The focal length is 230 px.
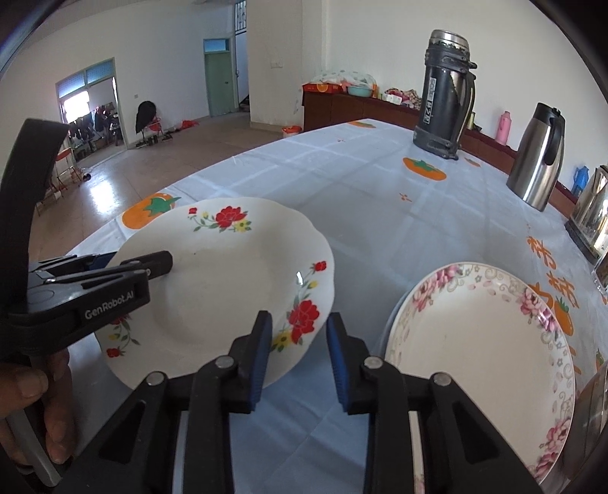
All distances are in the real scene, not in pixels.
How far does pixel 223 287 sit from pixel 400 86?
110.04 inches

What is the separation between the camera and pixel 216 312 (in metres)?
0.156

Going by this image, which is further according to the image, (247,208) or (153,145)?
(153,145)

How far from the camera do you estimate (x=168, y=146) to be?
3.180 m

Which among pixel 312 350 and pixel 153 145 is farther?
pixel 153 145

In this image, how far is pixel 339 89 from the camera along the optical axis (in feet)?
6.626

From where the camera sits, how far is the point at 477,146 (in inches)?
54.73

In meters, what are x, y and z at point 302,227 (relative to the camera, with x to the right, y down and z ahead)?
(0.004, -0.025, 0.178)

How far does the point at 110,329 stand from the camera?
112 millimetres

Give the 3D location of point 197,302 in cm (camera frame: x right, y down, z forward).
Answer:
(-7.5, 3.1, 16.1)

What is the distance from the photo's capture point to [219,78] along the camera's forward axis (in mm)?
4210

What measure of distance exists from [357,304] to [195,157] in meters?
3.134

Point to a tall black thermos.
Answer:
(445,99)

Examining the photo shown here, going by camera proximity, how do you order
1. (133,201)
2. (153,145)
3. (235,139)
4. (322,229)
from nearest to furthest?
(322,229), (133,201), (235,139), (153,145)

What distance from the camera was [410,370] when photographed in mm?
111

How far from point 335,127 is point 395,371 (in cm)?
60.3

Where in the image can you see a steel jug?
(538, 156)

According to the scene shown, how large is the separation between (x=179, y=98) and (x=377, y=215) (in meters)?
5.641

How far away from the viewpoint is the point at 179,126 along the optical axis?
4135mm
